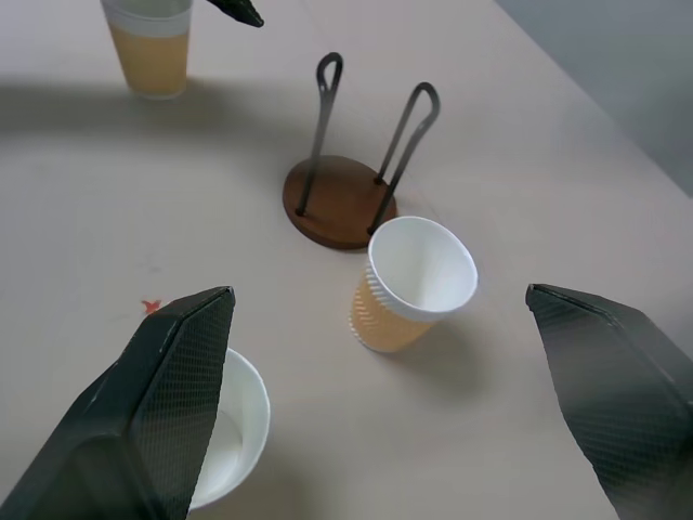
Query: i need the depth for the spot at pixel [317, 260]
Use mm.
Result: Estimated at 355 mm.
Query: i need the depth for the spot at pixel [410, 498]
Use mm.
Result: Estimated at 272 mm.
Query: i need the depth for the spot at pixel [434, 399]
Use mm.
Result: Estimated at 315 mm.
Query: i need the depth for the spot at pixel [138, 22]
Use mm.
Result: Estimated at 338 mm.
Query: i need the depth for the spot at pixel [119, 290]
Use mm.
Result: Estimated at 294 mm.
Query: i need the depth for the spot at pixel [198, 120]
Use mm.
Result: Estimated at 405 mm.
